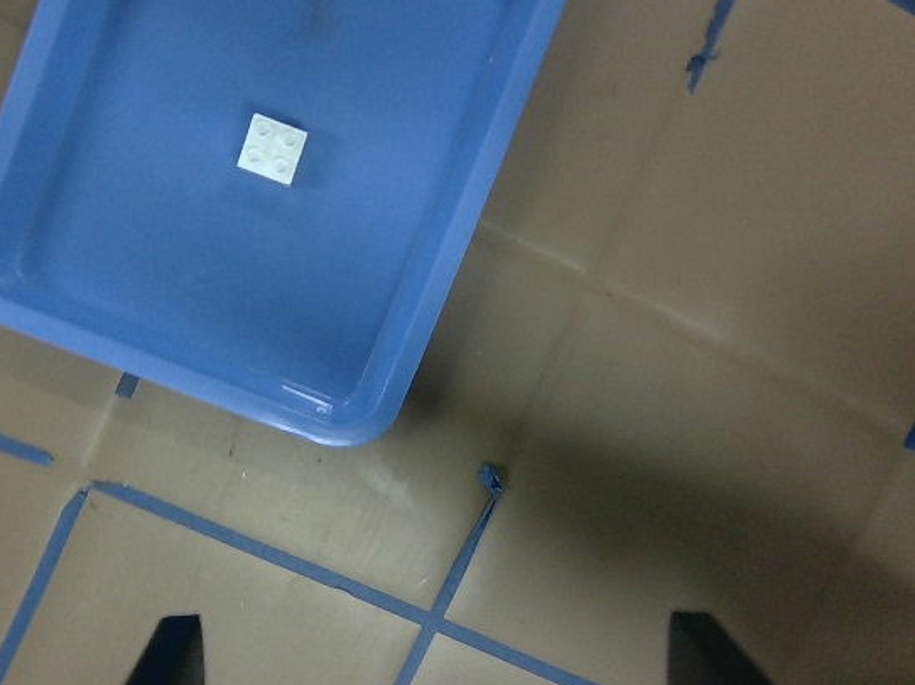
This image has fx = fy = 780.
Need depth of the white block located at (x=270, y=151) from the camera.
47 centimeters

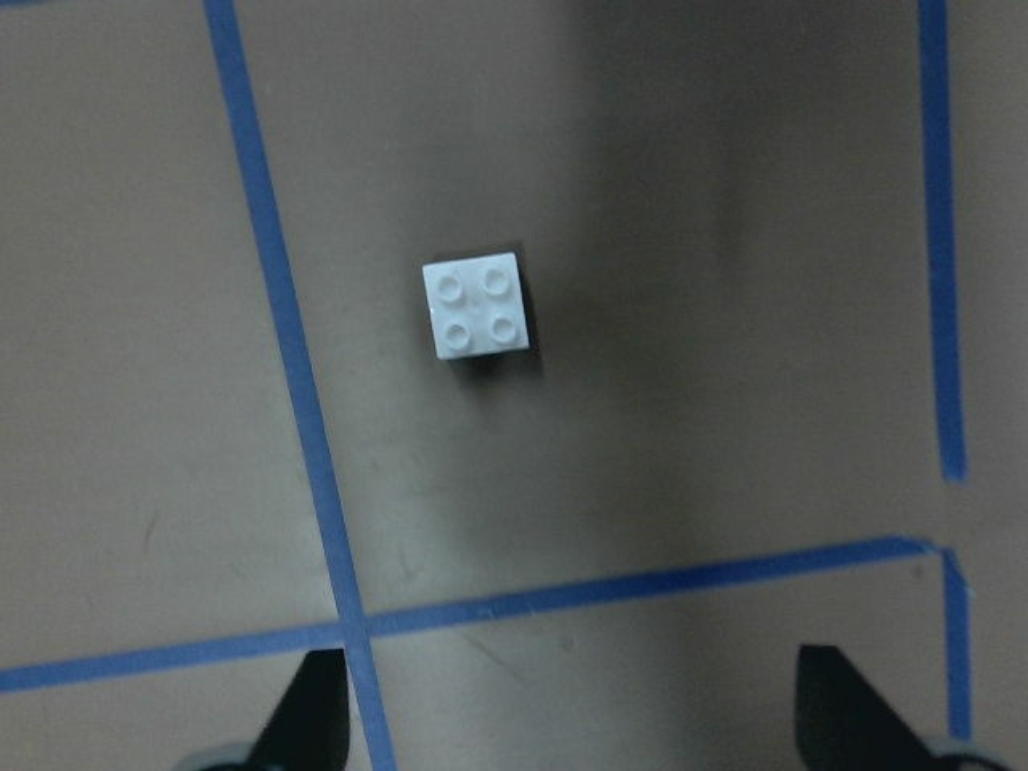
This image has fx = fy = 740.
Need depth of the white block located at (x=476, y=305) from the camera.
26 centimeters

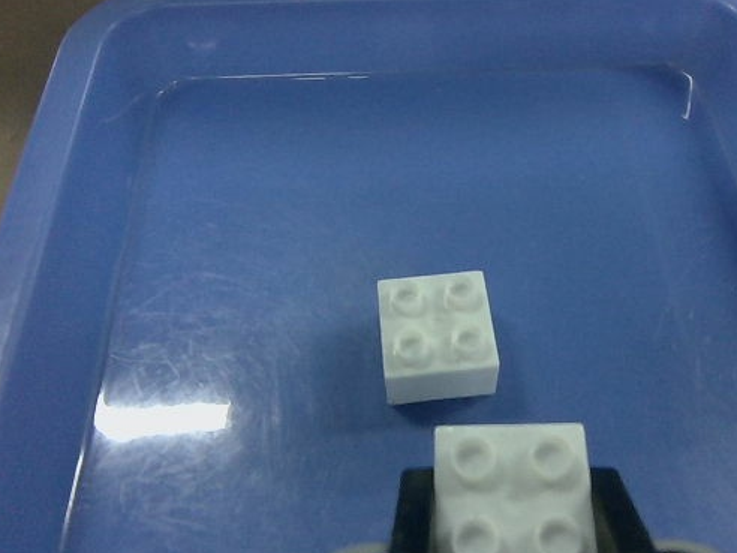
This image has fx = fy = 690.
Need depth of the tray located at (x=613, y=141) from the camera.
27 centimeters

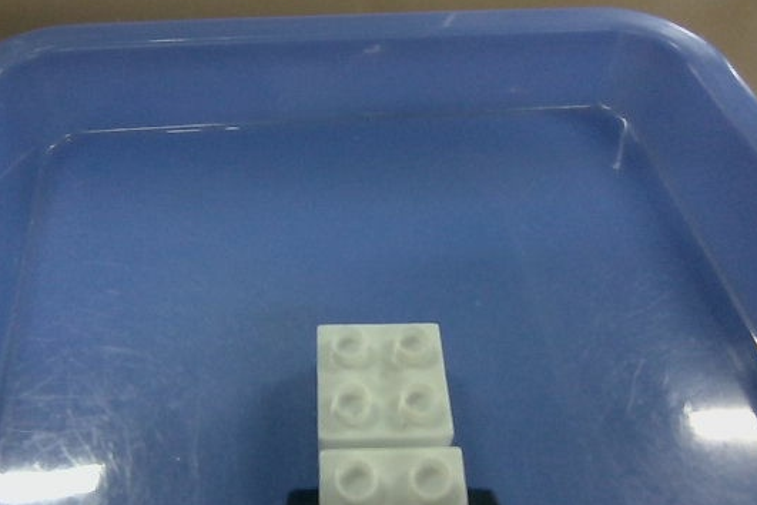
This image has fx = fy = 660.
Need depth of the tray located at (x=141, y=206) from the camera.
22 centimeters

